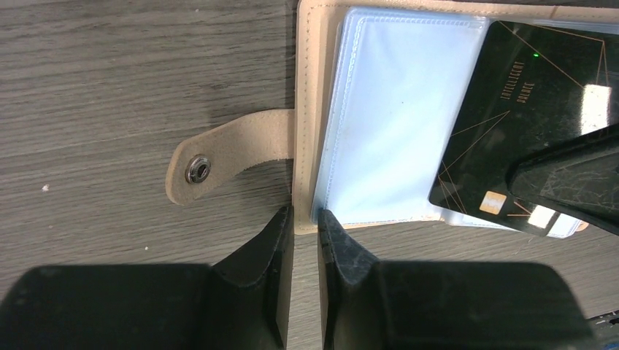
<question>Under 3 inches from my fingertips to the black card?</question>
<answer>no</answer>
